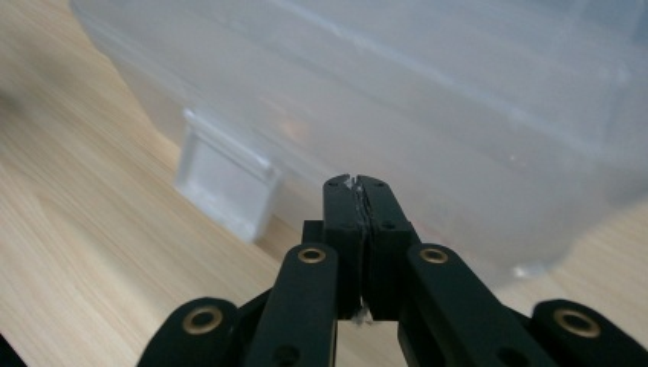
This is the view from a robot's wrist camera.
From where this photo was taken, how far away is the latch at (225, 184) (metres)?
0.195 m

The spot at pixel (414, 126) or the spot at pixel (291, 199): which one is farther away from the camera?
The spot at pixel (414, 126)

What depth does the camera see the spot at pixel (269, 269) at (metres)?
0.238 m

